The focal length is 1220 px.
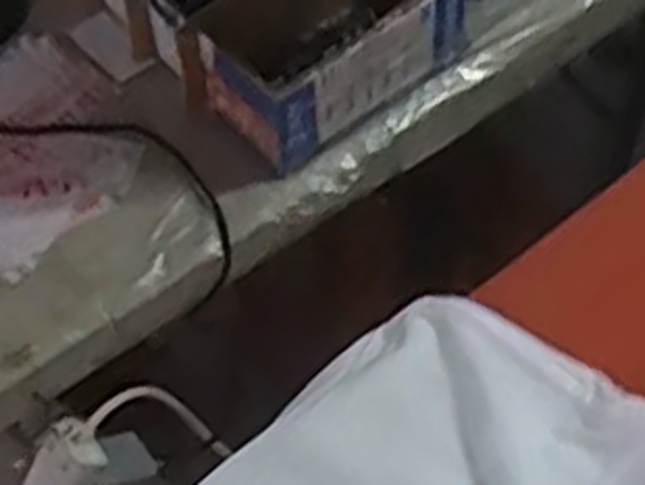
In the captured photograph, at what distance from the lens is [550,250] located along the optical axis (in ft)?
1.847

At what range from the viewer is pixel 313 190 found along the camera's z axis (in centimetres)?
76.7

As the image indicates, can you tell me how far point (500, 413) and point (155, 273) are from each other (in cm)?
28.9

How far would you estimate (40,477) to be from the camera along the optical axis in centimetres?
75.1

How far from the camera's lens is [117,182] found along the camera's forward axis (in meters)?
0.772

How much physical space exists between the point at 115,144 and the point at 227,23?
0.346 feet

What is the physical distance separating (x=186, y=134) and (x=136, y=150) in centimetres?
7.1

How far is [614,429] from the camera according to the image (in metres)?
0.508

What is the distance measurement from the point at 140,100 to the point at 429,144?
0.199 metres

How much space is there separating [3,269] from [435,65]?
0.303 metres

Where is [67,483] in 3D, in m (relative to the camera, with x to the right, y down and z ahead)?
(-0.158, 0.150, 0.751)

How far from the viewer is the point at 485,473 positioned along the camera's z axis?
50.1 centimetres

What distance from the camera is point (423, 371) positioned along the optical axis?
531 millimetres

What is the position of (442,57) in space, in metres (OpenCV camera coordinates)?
(0.078, -0.120, 0.797)

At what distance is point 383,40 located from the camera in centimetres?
74.1

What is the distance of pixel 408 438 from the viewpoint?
1.676ft

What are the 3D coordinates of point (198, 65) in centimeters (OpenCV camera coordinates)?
(-7.6, -10.9, 76.2)

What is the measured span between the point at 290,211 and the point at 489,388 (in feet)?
0.883
